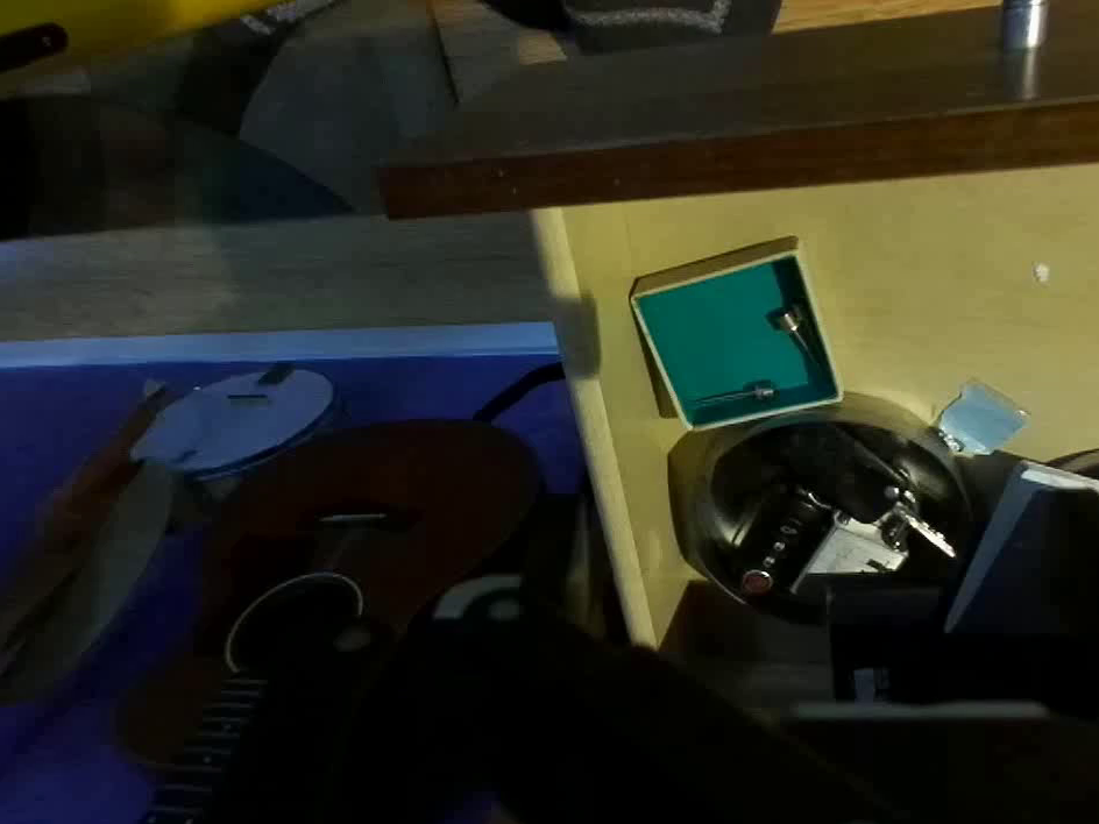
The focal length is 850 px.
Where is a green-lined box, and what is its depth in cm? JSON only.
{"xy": [721, 332], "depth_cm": 36.7}
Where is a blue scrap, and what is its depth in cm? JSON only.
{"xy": [981, 417], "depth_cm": 37.2}
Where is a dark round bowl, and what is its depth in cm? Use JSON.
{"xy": [721, 501], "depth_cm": 42.0}
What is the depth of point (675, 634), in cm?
42.9
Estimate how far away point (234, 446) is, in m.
1.22
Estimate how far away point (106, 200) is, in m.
1.78
